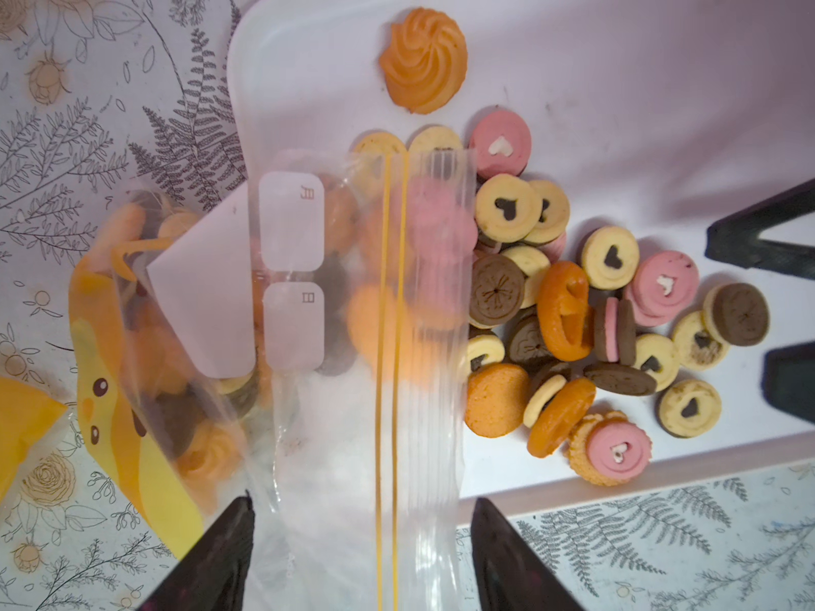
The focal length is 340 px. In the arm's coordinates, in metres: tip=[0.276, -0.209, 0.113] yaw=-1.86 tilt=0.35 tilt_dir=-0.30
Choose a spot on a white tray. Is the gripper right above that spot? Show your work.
White tray: pixel (688, 107)
Going straight down, the gripper lands at: (365, 388)
Gap right in the image ≈ 0.163 m
Gap up in the image ≈ 0.137 m
Image right, in the arm's axes = (cos(yaw), sin(yaw)) = (cos(-1.86), sin(-1.86)) = (-0.285, -0.958)
Image up, in the arm's axes = (-sin(yaw), cos(yaw)) = (0.958, -0.285)
Move = gap right * image right + gap up * image up = 0.163 * (-0.285, -0.958) + 0.137 * (0.958, -0.285) = (0.085, -0.195) m
Goal = tip + move = (0.276, -0.209) + (0.085, -0.195) = (0.361, -0.404) m
Distance to move = sqrt(0.085^2 + (-0.195)^2) = 0.213 m
Lined up (within 0.02 m)? 0.213 >= 0.02, so no
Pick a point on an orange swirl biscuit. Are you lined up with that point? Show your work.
Orange swirl biscuit: pixel (423, 60)
Going straight down, the gripper lands at: (365, 388)
Gap right in the image ≈ 0.028 m
Gap up in the image ≈ 0.153 m
Image right, in the arm's axes = (cos(yaw), sin(yaw)) = (cos(-1.86), sin(-1.86)) = (-0.285, -0.958)
Image up, in the arm's axes = (-sin(yaw), cos(yaw)) = (0.958, -0.285)
Move = gap right * image right + gap up * image up = 0.028 * (-0.285, -0.958) + 0.153 * (0.958, -0.285) = (0.139, -0.070) m
Goal = tip + move = (0.276, -0.209) + (0.139, -0.070) = (0.415, -0.279) m
Distance to move = sqrt(0.139^2 + (-0.070)^2) = 0.156 m
Lined up (within 0.02 m)? 0.156 >= 0.02, so no
